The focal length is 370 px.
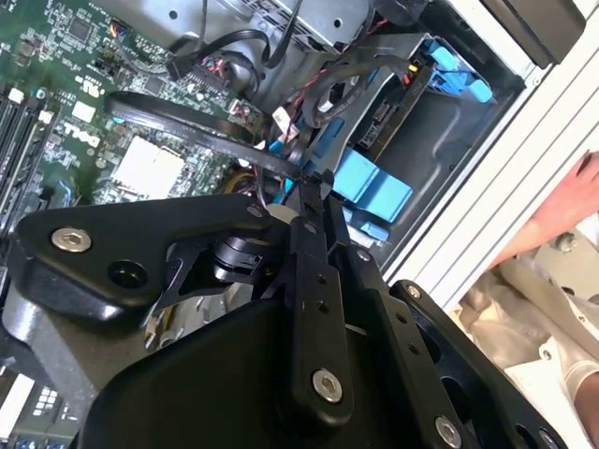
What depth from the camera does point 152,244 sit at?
79 millimetres

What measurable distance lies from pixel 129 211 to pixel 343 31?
0.679 feet

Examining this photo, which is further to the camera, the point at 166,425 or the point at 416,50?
the point at 416,50

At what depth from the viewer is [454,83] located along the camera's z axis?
0.235 metres

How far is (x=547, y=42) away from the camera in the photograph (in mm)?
199

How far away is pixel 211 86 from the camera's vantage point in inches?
11.85

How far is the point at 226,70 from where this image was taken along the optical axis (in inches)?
11.91

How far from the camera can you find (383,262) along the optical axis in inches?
9.86

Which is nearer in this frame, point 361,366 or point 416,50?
point 361,366

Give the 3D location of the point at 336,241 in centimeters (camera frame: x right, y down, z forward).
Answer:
(1.3, 0.6, 12.7)

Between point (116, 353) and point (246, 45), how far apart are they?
0.955 feet

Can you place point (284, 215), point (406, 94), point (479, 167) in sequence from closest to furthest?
point (284, 215) < point (406, 94) < point (479, 167)

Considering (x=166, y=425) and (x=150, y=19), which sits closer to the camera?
(x=166, y=425)

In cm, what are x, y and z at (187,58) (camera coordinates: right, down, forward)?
(-8.2, -12.2, 27.2)

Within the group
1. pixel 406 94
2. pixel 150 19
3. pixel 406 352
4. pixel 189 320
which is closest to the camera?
pixel 406 352

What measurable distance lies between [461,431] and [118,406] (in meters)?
0.058

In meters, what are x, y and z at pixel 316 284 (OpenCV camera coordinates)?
(0.004, 0.015, 0.089)

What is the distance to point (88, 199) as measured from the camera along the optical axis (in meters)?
0.314

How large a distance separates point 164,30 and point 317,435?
12.36 inches

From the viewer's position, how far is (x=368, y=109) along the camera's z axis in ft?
0.717

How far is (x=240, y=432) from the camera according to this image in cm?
5.8

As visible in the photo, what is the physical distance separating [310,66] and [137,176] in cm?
17.7

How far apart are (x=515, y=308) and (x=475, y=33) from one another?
0.675 metres
